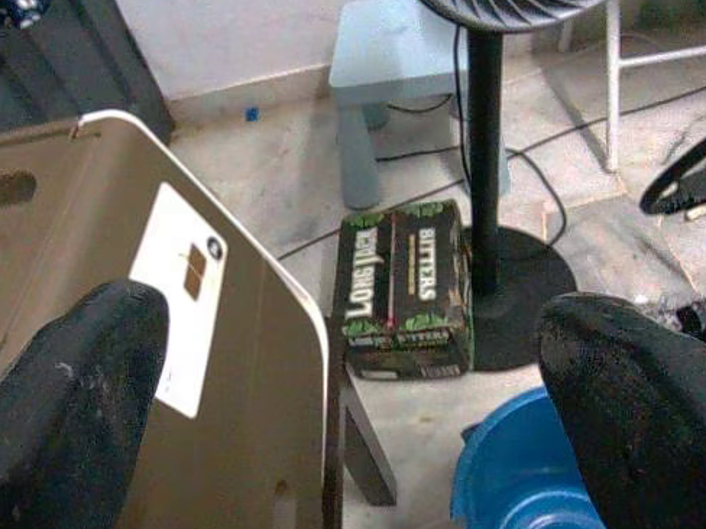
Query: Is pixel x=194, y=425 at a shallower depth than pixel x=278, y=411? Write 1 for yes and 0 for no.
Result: 1
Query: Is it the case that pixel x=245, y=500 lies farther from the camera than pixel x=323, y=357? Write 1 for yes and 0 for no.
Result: 0
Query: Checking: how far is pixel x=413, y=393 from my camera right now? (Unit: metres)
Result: 0.920
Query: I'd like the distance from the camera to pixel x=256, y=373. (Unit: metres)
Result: 0.292
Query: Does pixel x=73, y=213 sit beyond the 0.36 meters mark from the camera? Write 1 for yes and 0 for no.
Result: 0
